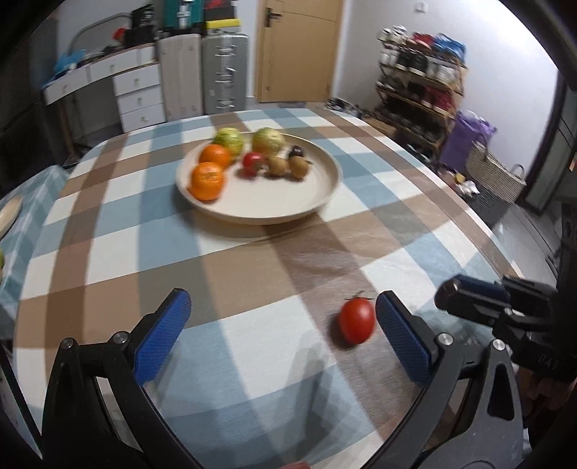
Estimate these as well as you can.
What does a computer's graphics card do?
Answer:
It processes and produces the images shown on the screen.
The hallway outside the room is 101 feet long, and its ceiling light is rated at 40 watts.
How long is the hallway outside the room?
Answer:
101 feet
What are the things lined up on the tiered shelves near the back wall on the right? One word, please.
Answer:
Shoes
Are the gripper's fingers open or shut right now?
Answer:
The gripper is open.
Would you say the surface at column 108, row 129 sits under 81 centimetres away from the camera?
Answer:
no
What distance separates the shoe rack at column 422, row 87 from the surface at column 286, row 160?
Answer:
178.2 centimetres
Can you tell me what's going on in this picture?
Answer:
A black robotic gripper with blue fingertips reaches over a table covered in a striped cloth, with a small red oval item between its fingers. Farther back on the table is a white plate of colourful fruit. Behind it are suitcases, white drawers, a wooden door and shelves of shoes.
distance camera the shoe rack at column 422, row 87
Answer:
126.3 centimetres
